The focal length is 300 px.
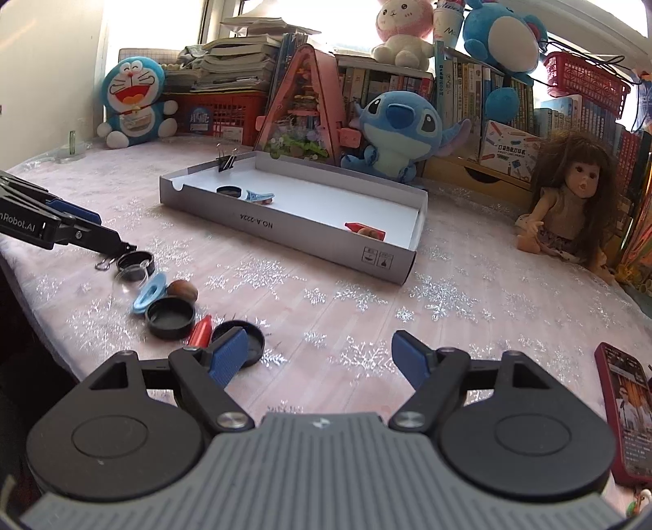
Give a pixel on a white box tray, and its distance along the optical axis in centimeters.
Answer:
(285,237), 28.8 centimeters

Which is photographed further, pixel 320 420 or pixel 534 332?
pixel 534 332

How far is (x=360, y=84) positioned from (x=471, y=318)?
55.7 cm

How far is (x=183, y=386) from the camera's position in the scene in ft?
0.224

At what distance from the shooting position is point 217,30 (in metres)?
0.797

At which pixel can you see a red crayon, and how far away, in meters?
[201, 331], 0.172 meters

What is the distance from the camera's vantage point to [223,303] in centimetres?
21.1

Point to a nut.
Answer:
(182, 290)

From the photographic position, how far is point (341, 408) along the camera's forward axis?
0.501ft

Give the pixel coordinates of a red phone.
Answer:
(626, 412)

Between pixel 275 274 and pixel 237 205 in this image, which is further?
pixel 237 205

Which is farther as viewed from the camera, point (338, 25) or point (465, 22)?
point (338, 25)

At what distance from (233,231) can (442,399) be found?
274mm

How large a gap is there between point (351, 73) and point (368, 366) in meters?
0.619

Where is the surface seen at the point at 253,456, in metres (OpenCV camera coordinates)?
(-0.012, 0.036, 0.046)

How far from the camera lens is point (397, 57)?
0.544 m

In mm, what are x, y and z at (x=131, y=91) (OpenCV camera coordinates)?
(-473, -414, 555)

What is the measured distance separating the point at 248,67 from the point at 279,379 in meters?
0.676

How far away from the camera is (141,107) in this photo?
60.6 cm

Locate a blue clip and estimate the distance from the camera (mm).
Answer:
[149, 292], 191 mm

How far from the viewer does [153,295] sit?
18.9cm

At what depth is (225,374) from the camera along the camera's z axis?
4.05 inches
